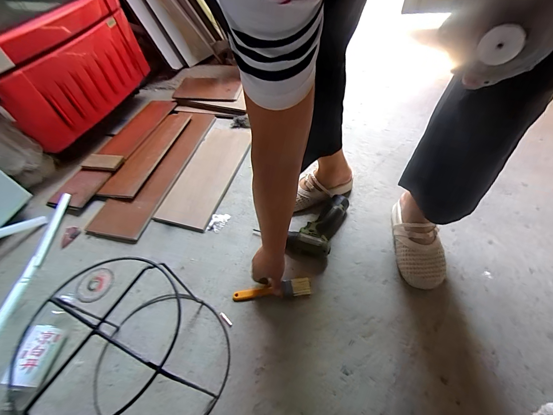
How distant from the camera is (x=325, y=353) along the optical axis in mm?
555

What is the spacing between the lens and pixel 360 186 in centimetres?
80.8

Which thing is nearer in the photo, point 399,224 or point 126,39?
point 399,224

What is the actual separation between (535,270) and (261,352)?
657mm

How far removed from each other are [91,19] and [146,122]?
1.285 ft

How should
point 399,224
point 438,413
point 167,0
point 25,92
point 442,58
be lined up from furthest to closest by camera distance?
point 442,58
point 167,0
point 25,92
point 399,224
point 438,413

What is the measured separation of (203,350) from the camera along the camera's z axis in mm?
565

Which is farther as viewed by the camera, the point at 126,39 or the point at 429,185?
the point at 126,39

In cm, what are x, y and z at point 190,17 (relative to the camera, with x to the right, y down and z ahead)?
(-40.6, -89.1, 126.3)

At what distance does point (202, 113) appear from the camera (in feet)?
3.605

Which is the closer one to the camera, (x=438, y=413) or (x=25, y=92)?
(x=438, y=413)

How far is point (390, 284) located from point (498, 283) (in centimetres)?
24.1

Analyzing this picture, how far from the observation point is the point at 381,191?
2.587 ft

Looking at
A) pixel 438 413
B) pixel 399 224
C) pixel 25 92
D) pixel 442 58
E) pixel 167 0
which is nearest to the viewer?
pixel 438 413

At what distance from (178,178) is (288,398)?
0.682 meters

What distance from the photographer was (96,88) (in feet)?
3.068

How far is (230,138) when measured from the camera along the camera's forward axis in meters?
1.004

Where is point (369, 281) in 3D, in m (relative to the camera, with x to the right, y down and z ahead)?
(0.223, 0.176, 0.641)

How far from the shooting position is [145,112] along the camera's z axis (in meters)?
1.111

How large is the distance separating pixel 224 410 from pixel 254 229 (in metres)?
0.403

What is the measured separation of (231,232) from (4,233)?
1.951ft

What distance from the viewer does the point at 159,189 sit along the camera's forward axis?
0.848 m

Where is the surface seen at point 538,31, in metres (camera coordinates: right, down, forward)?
(0.213, -0.144, 0.219)
